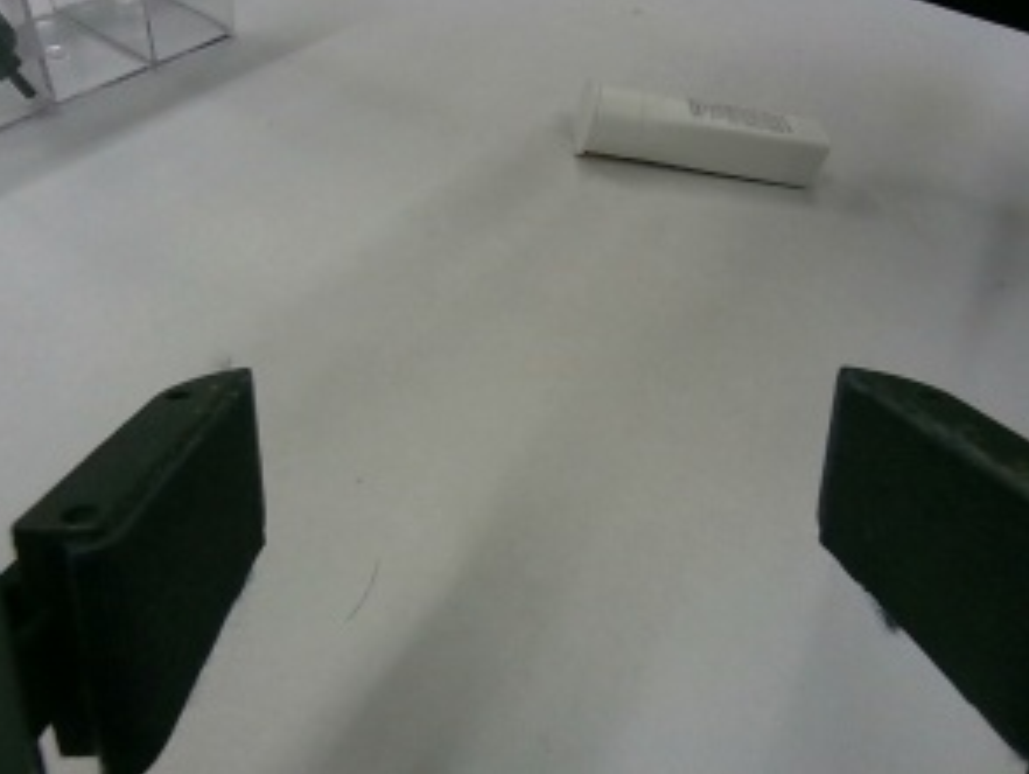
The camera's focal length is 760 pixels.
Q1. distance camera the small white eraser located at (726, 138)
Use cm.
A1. 26.3 centimetres

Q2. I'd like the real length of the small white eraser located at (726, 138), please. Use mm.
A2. 88 millimetres

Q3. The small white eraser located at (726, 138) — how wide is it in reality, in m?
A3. 0.023 metres

